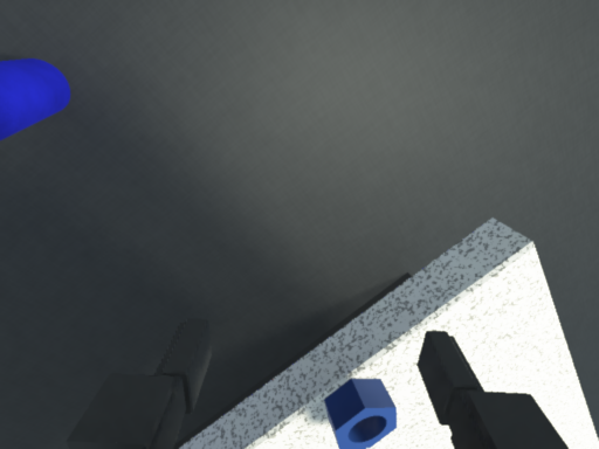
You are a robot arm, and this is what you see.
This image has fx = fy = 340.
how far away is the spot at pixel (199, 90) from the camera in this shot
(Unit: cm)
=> Around 66 cm.
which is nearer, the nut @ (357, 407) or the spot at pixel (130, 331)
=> The nut @ (357, 407).
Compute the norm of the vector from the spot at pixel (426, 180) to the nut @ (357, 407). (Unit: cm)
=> Around 83 cm.
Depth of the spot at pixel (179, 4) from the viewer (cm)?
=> Around 59 cm.
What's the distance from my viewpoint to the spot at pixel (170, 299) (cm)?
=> Around 86 cm.
